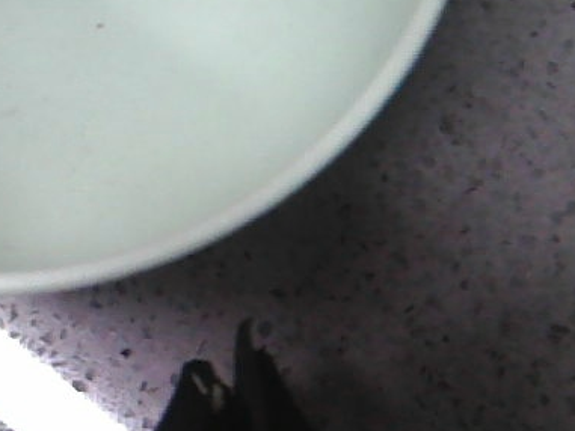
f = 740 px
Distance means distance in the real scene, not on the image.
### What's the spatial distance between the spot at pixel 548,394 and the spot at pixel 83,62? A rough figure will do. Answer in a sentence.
The actual distance between the spot at pixel 548,394 and the spot at pixel 83,62 is close to 11 centimetres.

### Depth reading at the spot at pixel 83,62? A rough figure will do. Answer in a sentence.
In this image, the depth of the spot at pixel 83,62 is roughly 15 centimetres.

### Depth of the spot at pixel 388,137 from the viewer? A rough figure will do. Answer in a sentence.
The camera is separated from the spot at pixel 388,137 by 16 centimetres.

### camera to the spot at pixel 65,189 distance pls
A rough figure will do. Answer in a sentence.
The depth at the spot at pixel 65,189 is 14 centimetres.

